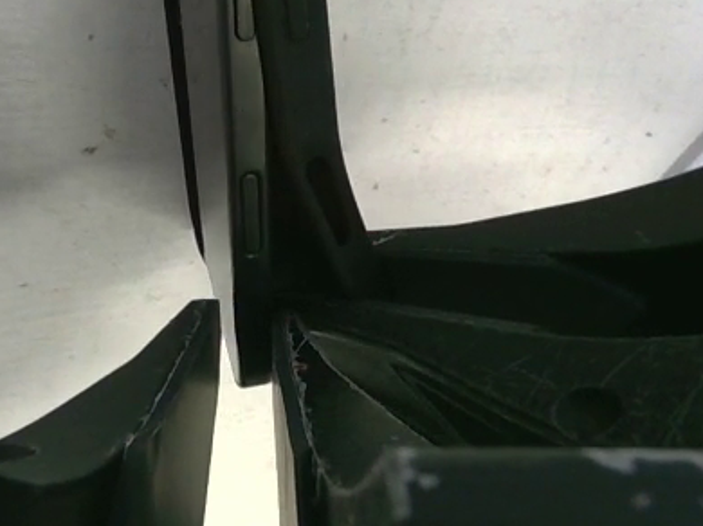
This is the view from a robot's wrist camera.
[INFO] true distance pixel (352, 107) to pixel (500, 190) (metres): 0.103
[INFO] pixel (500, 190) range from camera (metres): 0.306
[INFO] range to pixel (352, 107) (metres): 0.225
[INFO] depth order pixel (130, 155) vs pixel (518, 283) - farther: pixel (130, 155)
